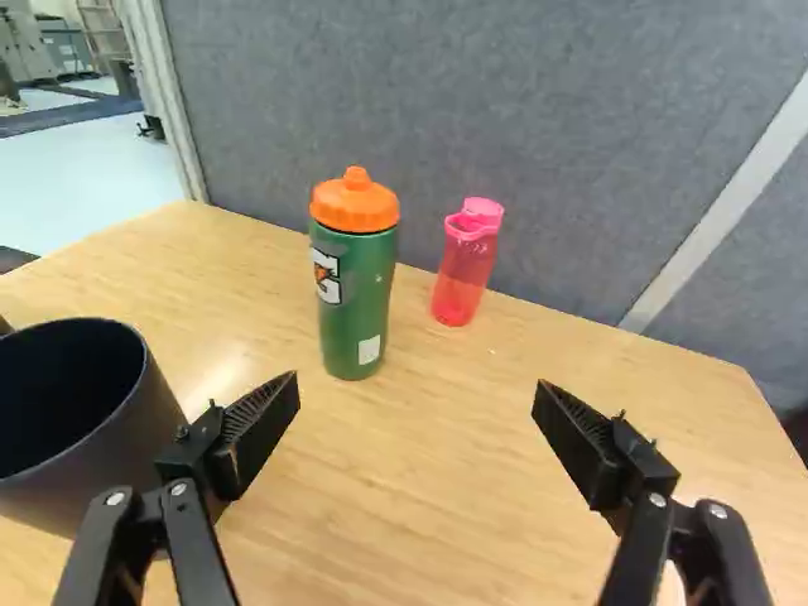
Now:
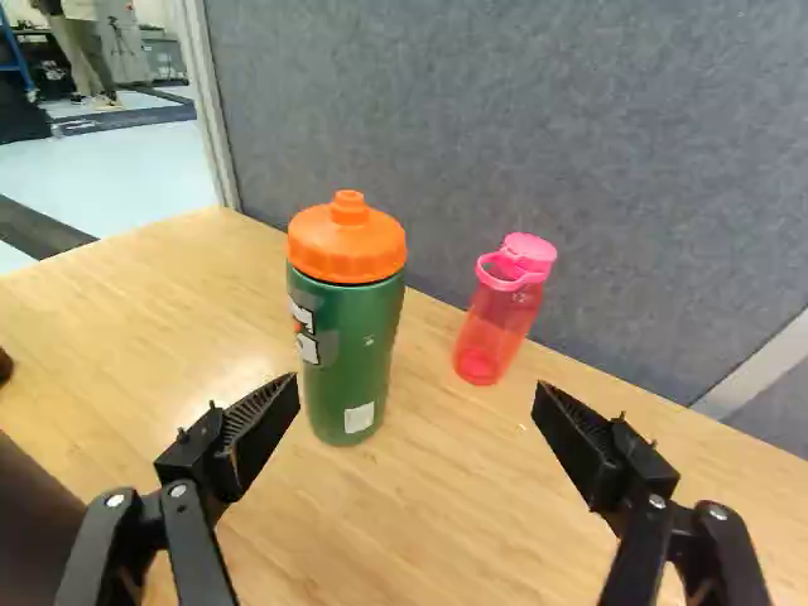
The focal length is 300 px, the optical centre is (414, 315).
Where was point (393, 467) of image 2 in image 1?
[398, 389]
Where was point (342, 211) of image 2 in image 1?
[353, 181]
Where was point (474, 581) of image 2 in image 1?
[471, 451]
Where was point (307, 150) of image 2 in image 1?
[276, 139]
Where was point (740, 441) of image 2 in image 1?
[654, 345]
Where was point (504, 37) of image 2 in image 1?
[446, 36]
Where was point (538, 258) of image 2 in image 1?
[491, 214]
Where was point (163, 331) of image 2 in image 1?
[173, 312]
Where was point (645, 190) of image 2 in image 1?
[565, 156]
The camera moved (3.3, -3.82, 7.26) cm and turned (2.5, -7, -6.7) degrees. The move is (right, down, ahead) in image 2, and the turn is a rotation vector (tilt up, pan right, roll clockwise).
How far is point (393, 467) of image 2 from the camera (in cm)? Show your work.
Same point in image 1: (398, 389)
Lens distortion: small
Without the rotation = (398, 389) rotated by (-2.5, 7, 6.7) degrees = (425, 403)
Shift in y = 403 - 467 = -64 px
Pixels from centre = 403 - 315 = 88 px
Depth = (focal length * move down - pixels from centre * move ahead) / shift = (300 * (-3.82) - 88 * 7.26) / (-64) = (-1146 - 638.88) / (-64) = -1784.88 / (-64) = 27.9 cm
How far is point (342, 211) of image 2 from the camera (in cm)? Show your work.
Same point in image 1: (353, 181)
Lens distortion: small
Without the rotation = (353, 181) rotated by (-2.5, 7, 6.7) degrees = (406, 194)
Shift in x = 406 - 342 = 64 px
Pixels from centre = 406 - 414 = -8 px
Depth = (focal length * move right - pixels from centre * move ahead) / shift = (300 * 3.3 - (-8) * 7.26) / 64 = (990 - (-58.08)) / 64 = 1048.08 / 64 = 16.4 cm
